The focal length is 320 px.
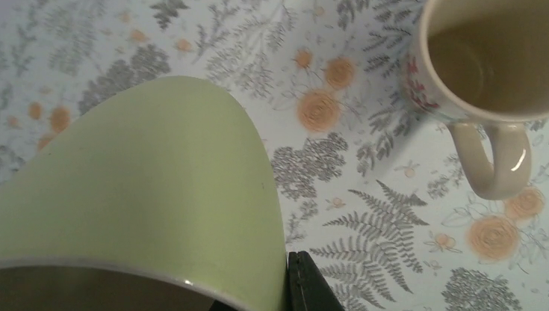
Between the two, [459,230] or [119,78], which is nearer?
[459,230]

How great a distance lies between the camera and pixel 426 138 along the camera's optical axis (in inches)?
11.85

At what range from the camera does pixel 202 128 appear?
97mm

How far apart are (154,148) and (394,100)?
10.69 inches

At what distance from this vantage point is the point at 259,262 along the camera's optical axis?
7.6cm

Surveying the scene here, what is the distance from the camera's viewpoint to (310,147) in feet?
1.059

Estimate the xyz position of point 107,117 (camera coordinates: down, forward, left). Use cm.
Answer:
(-1.1, 9.0, 4.7)

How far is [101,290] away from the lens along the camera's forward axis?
4.38 inches

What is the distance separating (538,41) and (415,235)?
0.182m

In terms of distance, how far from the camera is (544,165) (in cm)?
28.3

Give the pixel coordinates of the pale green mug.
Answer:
(138, 190)

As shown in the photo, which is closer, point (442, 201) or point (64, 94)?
point (442, 201)

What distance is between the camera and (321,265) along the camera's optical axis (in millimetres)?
324

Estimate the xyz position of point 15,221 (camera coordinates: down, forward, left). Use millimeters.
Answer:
(13, 62, 51)

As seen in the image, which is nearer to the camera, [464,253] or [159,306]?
[159,306]

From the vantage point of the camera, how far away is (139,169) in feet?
0.245

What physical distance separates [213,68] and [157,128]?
26.8cm

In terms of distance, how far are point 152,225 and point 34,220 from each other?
2.2cm
